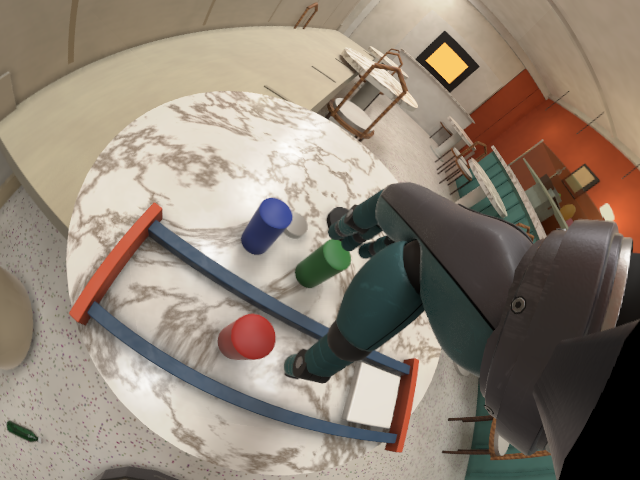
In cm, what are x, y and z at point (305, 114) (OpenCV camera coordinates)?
(-4.9, -42.8, 75.1)

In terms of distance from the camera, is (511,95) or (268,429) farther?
(511,95)

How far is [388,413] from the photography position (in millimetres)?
389

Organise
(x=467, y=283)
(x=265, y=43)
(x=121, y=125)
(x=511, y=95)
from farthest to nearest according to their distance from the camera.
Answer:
(x=511, y=95) > (x=265, y=43) > (x=121, y=125) > (x=467, y=283)

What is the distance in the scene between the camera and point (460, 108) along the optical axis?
13.821 feet

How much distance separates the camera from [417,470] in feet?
3.556

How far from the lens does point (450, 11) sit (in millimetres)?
3211

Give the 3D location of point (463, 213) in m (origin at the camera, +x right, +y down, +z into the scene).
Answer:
(0.048, -0.009, 0.072)

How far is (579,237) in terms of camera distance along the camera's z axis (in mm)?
30

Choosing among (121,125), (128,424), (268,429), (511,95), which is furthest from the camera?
(511,95)

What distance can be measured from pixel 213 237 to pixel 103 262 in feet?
0.640

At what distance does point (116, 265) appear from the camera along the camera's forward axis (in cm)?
25.4

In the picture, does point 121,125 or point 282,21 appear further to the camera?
point 282,21

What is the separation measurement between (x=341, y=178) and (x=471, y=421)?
2.367m

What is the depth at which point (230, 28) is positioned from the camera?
42.20 inches

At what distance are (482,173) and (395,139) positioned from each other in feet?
4.550

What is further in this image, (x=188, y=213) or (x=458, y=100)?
(x=458, y=100)

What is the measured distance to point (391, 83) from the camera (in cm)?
199.3

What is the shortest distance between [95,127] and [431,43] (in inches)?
249.88

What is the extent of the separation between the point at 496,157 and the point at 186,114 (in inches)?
190.81

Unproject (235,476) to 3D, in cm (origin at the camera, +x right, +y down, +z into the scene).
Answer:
(-37.6, 105.1, 66.4)

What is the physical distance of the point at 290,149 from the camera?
61.7 cm

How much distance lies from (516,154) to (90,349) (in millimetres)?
6653
